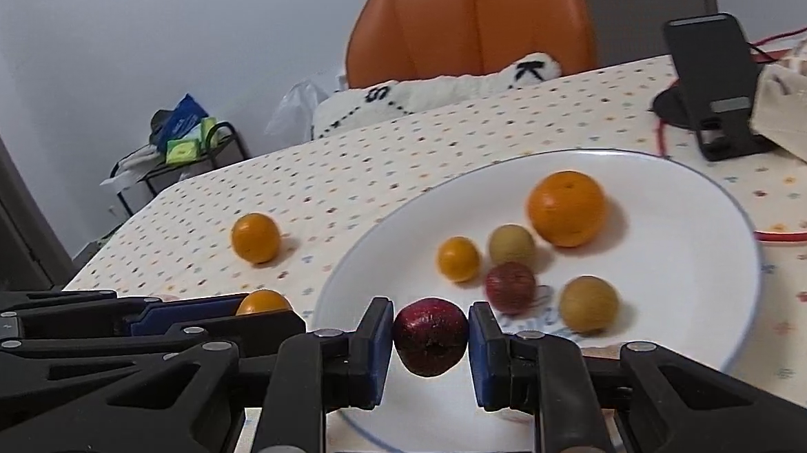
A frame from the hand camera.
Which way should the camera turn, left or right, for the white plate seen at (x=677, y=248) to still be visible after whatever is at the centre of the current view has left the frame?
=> Right
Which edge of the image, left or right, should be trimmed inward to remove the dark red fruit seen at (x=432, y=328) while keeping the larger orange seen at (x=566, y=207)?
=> Left
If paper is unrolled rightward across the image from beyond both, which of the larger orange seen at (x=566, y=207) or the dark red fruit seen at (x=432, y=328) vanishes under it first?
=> The dark red fruit
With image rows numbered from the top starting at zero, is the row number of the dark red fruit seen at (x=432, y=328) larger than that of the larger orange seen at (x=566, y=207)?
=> Yes
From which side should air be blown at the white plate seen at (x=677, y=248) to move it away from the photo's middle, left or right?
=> Left
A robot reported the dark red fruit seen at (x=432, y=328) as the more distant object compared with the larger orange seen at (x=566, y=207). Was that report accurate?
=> No
